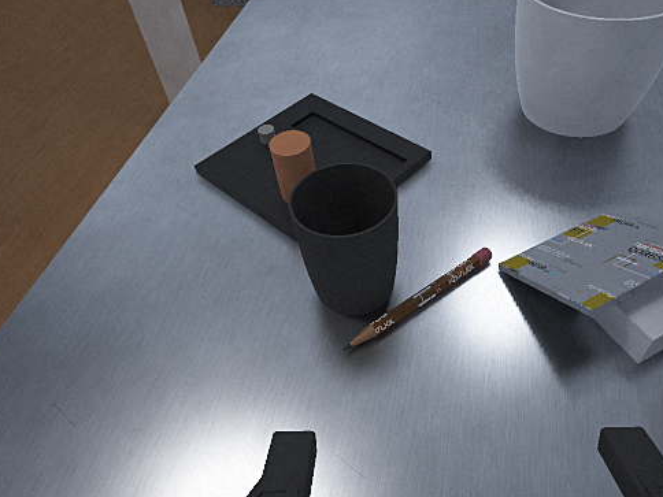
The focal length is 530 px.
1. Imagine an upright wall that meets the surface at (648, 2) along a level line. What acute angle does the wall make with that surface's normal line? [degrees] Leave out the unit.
85
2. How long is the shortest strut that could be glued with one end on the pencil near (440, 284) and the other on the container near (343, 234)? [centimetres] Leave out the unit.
0.8
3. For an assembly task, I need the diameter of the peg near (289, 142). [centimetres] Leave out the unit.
2.9
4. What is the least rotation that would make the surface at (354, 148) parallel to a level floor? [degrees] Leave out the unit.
1
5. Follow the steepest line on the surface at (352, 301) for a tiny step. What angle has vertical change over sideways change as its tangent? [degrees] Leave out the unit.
84
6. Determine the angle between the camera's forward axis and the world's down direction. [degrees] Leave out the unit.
43
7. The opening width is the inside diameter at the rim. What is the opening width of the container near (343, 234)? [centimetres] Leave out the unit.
5.7
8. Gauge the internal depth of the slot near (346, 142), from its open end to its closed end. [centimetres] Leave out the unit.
0.4
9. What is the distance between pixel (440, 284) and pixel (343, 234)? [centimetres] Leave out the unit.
7.2
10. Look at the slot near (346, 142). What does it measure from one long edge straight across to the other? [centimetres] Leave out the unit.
2.7
